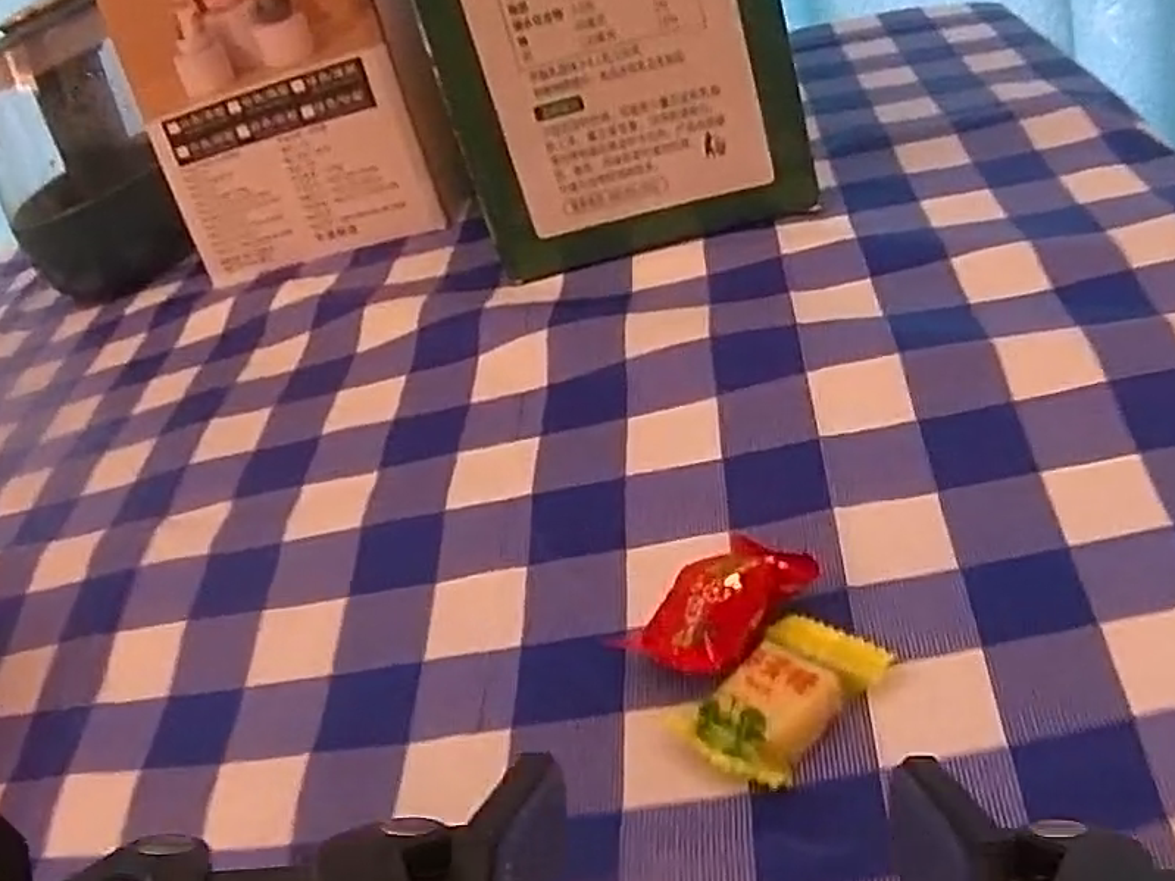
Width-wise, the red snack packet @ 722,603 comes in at 2.4 cm.
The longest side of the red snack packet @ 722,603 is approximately 3.7 cm.
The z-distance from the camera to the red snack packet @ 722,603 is 25.0 cm.
